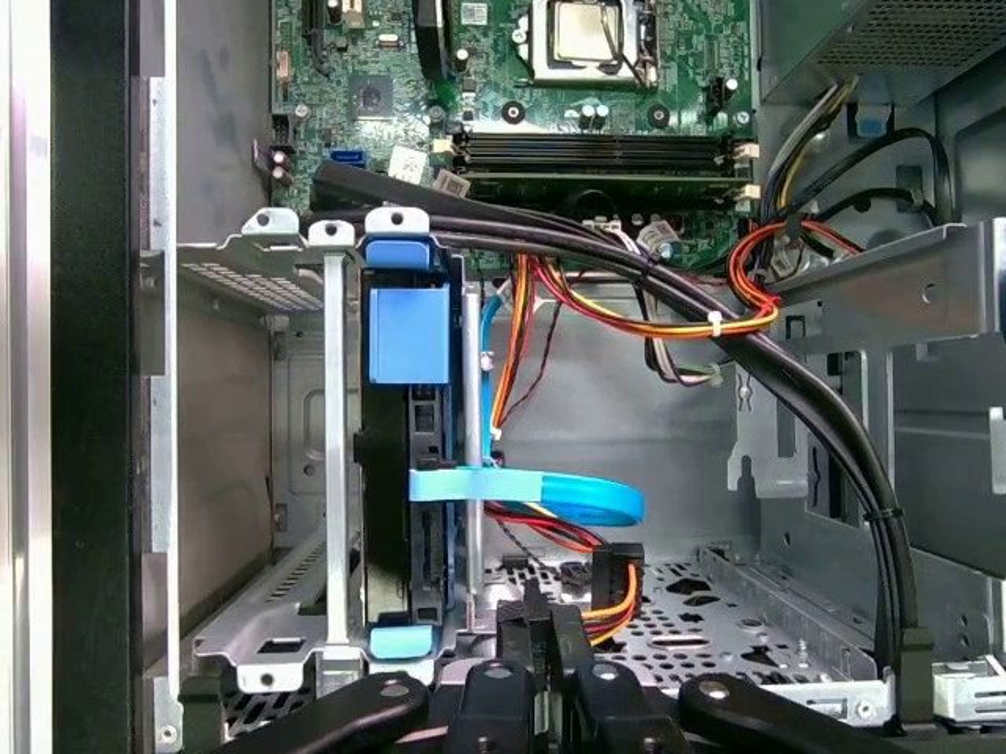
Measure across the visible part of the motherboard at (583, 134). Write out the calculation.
Actual size ≈ 24.1 cm
Endpoints: (274, 134), (753, 134)
Size in pixels = 753 - 274 = 479 px
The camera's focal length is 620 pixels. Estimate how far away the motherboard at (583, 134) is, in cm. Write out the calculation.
Distance = focal length * actual size / size in pixels = 620 * 24.1 / 479 = 31.2 cm
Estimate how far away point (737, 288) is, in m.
0.276
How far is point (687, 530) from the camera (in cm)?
32.9
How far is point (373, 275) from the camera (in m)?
0.172
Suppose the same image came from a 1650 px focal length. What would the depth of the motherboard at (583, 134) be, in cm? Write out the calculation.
Distance = focal length * actual size / size in pixels = 1650 * 24.1 / 479 = 83.0 cm
